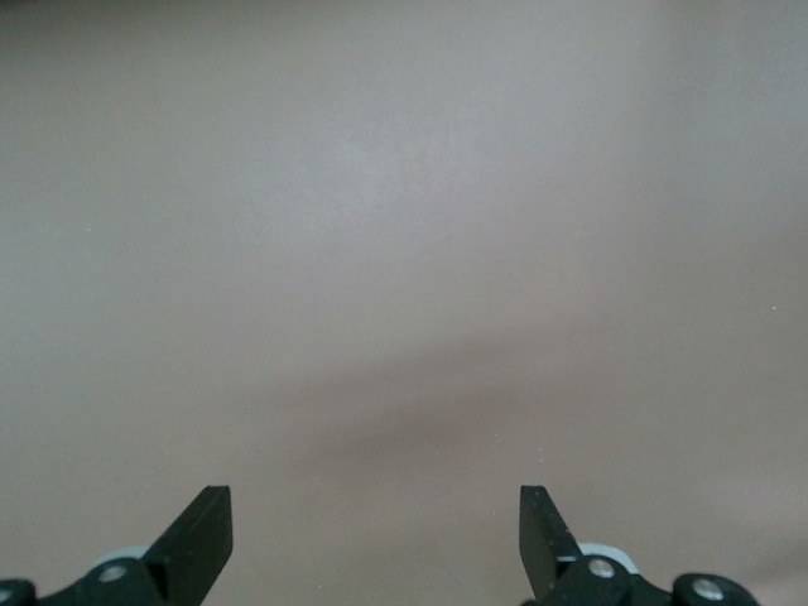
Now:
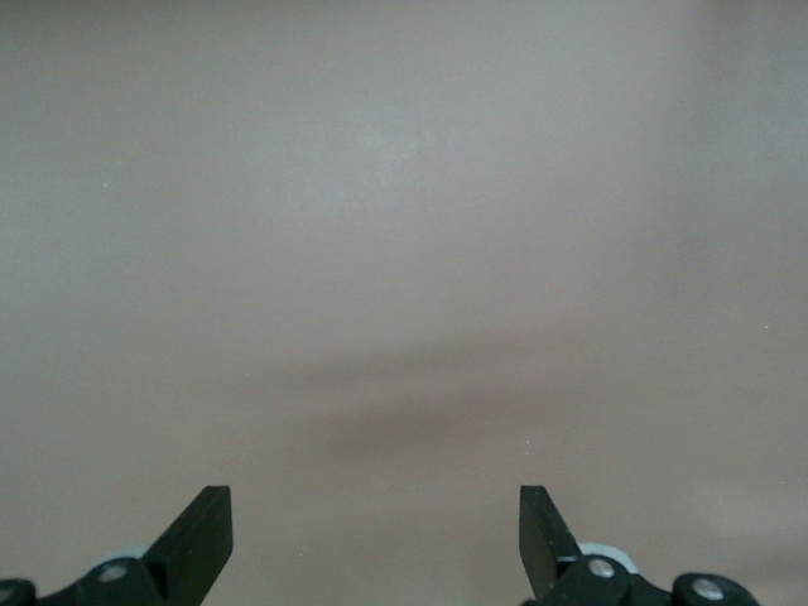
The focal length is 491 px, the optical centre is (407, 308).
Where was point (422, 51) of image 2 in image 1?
[395, 63]
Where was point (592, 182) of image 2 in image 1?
[580, 179]
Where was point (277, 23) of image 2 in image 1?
[246, 50]
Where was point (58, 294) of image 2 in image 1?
[50, 342]
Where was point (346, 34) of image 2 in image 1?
[317, 54]
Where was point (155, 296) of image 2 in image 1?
[148, 335]
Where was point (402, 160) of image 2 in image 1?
[384, 176]
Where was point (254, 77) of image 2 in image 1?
[228, 106]
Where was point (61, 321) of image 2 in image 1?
[55, 369]
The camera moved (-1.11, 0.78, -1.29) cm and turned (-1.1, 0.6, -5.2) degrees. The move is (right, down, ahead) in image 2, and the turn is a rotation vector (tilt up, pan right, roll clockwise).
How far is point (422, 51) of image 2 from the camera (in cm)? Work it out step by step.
Match in image 1: (395, 63)
Lens distortion: small
Corrected for the turn = (395, 63) rotated by (1.1, -0.6, 5.2) degrees = (413, 51)
Parallax in x = 413 − 422 = -9 px, too small to triangulate
Estimated depth ≈ 56.5 cm
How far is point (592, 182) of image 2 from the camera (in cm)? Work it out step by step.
Match in image 1: (580, 179)
Lens distortion: small
Corrected for the turn = (580, 179) rotated by (1.1, -0.6, 5.2) degrees = (586, 185)
Parallax in x = 586 − 592 = -6 px, too small to triangulate
Estimated depth ≈ 59.4 cm
